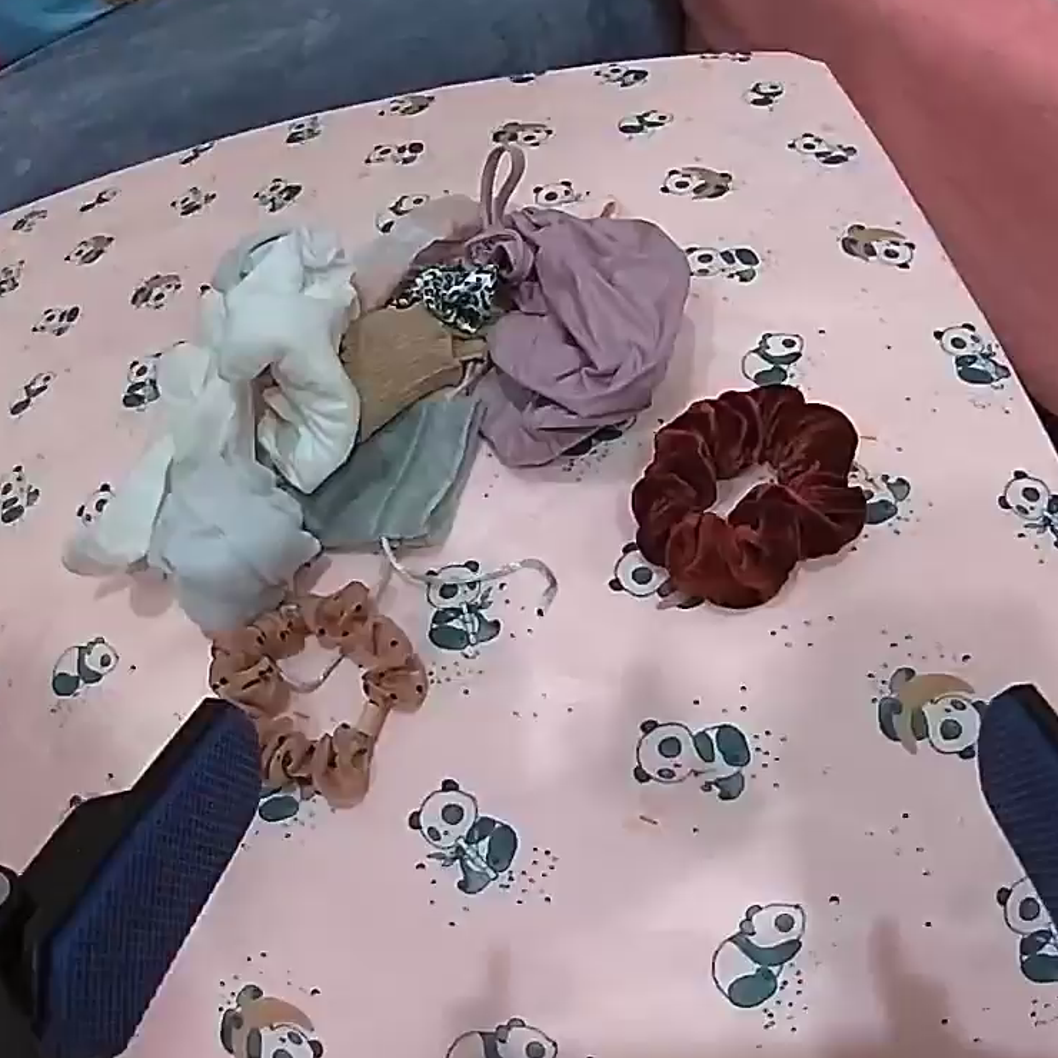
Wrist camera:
If the camera stays put, does the tan dotted scrunchie located at [325, 684] need to go right or left to end up horizontally centred?
[A] left [B] right
[B] right
Is the dark red velvet scrunchie located at [747, 498] narrow enough to fit in a gripper that opens to 40 mm?
[A] No [B] Yes
[A] No
In comparison with the grey face mask located at [396, 483], is the pink panda-print cloth located at [604, 941] positioned left or right in the photo?
[A] right [B] left
[A] right
If someone slid the lilac cloth located at [589, 340] over to the tan dotted scrunchie located at [325, 684], would it travel up or down in the frame?
[A] up [B] down
[B] down
Which way should someone move the dark red velvet scrunchie located at [747, 498] so it appears centred left-to-right in the photo, with the camera unchanged?
[A] left [B] right
[A] left
To be placed on the tan dotted scrunchie located at [325, 684], does the dark red velvet scrunchie located at [747, 498] have to go down or up in the frame?
[A] up [B] down
[B] down
When the lilac cloth located at [589, 340] is moved to the grey face mask located at [396, 483], does it go right or left in the photo?
[A] left [B] right
[A] left
